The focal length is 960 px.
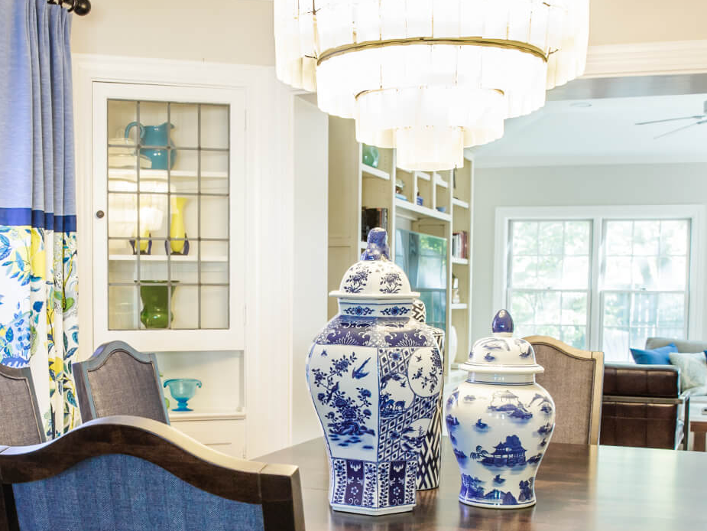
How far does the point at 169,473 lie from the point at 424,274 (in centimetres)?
517

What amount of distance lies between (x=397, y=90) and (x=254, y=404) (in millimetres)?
2075

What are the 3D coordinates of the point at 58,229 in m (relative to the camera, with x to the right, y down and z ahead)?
(-1.09, -0.13, 3.55)

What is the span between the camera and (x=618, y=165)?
31.3 feet

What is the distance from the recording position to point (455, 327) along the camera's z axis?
8.05 meters

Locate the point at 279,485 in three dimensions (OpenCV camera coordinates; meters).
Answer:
(-0.07, 0.22, 0.93)

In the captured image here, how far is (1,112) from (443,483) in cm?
206

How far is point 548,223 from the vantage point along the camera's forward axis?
381 inches

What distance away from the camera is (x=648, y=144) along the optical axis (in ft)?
28.7

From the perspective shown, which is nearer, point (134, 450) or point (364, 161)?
point (134, 450)

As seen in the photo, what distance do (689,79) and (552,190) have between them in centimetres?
605

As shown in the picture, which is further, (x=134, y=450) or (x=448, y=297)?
(x=448, y=297)

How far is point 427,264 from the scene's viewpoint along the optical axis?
244 inches

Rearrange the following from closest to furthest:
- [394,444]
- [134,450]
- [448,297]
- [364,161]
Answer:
1. [134,450]
2. [394,444]
3. [364,161]
4. [448,297]

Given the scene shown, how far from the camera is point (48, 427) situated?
3444 mm

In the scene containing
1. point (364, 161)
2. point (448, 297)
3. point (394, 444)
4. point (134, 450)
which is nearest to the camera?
point (134, 450)

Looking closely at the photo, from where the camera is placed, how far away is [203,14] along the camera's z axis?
3990mm

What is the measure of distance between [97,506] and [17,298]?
2473 mm

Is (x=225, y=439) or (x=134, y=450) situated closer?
(x=134, y=450)

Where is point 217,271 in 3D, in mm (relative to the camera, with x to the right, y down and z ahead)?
(-569, 29, 3996)

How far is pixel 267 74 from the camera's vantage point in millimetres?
4005

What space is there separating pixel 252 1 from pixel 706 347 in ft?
20.4

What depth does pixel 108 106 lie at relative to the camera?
3.87 metres
